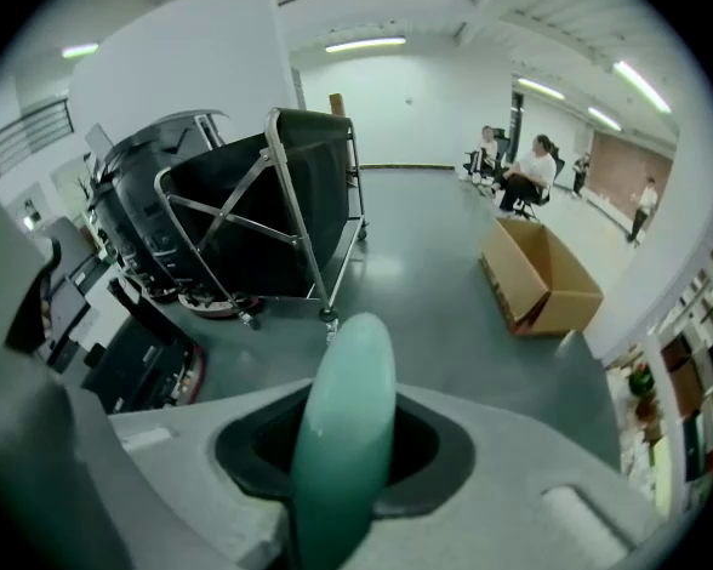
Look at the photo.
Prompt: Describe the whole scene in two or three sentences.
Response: A wide fisheye view shows an indoor space with white walls, a grey-green floor and long ceiling lights. A black fabric cart with a metal frame stands near some dark machines on the left, and an open cardboard box sits on the floor to the right. Several people are in the background, some of them seated, and a rounded green gripper part is in the foreground.

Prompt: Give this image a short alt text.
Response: Fisheye robot view of an indoor workspace

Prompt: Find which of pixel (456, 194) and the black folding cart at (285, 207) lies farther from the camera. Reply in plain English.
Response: The more distant is pixel (456, 194).

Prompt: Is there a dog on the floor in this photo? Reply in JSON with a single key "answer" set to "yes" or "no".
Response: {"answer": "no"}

